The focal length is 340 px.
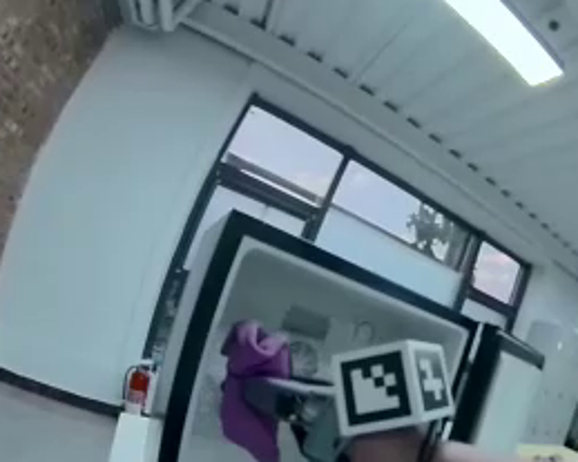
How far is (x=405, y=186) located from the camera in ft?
9.676

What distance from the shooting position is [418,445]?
0.217m

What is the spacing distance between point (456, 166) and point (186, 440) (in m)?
2.871

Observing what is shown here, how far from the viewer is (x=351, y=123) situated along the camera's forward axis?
2650mm

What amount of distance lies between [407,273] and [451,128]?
1294 mm

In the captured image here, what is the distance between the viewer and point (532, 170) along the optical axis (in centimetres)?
223.0

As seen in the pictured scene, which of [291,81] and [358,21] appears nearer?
[358,21]

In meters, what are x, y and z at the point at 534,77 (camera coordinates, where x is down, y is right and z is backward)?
(-0.737, 0.941, -1.187)

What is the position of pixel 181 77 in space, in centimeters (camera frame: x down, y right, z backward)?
(-105.2, -77.8, -251.9)

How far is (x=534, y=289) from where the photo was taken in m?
2.929

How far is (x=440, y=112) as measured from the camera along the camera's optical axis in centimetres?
230.4

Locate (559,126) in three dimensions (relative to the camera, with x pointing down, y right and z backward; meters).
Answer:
(-0.789, 1.575, -1.702)

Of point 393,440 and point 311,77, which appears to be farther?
point 311,77

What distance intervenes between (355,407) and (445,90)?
7.640 ft

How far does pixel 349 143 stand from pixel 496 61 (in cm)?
138.3

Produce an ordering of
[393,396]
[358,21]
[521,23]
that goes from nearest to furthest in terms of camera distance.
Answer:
1. [393,396]
2. [521,23]
3. [358,21]

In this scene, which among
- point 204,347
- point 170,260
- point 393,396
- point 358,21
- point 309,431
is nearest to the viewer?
point 393,396

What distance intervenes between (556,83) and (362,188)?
168.3 centimetres

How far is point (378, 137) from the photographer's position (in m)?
2.643

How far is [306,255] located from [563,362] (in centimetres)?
344.7

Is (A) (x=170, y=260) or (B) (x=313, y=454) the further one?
(A) (x=170, y=260)

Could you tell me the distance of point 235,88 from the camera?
8.507 ft

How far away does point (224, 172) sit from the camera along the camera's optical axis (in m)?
2.694
